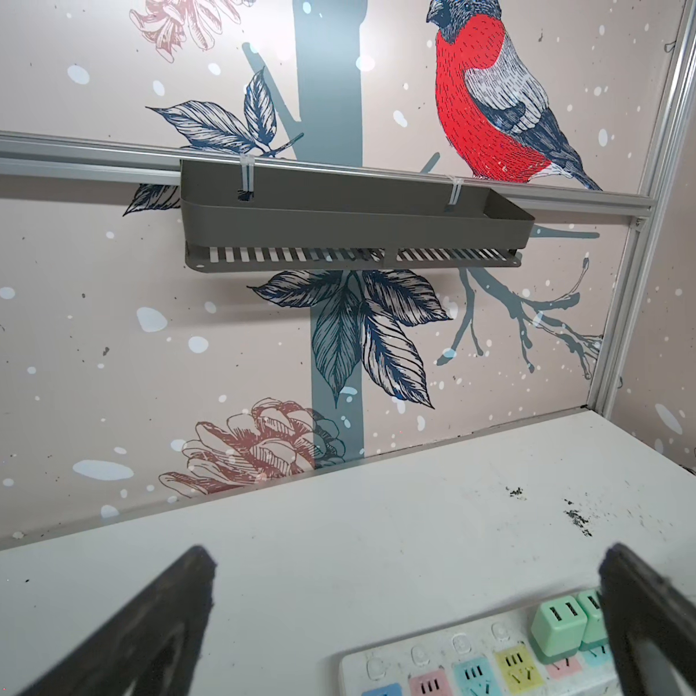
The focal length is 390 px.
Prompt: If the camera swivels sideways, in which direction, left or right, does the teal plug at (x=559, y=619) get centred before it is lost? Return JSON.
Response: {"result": "right"}

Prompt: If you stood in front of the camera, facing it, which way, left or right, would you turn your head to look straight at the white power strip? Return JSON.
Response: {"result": "left"}

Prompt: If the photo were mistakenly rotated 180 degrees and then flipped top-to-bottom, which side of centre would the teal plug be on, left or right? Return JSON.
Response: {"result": "left"}

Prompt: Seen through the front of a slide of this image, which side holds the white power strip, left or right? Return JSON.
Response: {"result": "right"}

